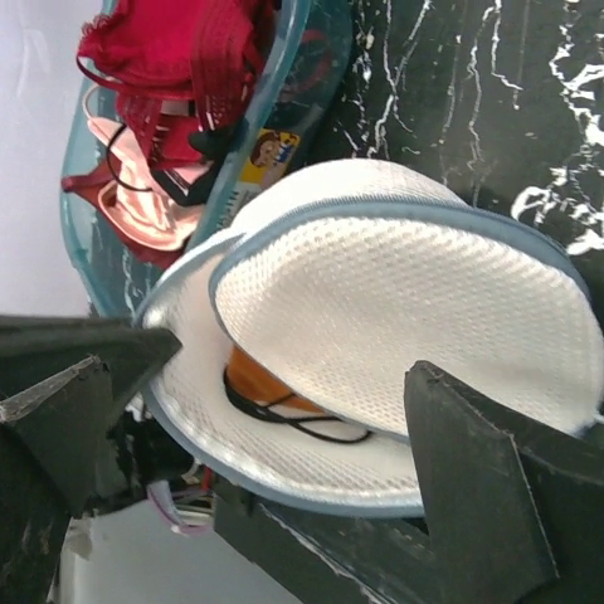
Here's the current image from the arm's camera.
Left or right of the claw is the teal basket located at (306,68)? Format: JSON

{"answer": "right"}

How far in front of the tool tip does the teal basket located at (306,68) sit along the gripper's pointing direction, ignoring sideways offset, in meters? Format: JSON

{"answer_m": 0.266}

